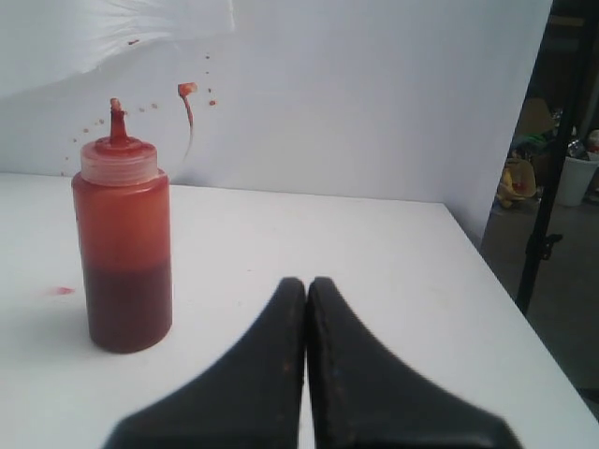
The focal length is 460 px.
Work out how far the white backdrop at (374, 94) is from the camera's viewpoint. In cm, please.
66.3 cm
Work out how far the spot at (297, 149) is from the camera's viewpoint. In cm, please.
70.9 cm
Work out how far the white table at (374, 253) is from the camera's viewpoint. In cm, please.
59.4 cm
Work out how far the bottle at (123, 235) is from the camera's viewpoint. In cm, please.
35.6 cm
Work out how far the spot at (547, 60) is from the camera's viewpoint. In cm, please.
321.2 cm
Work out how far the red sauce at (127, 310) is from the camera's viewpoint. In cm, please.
38.4 cm
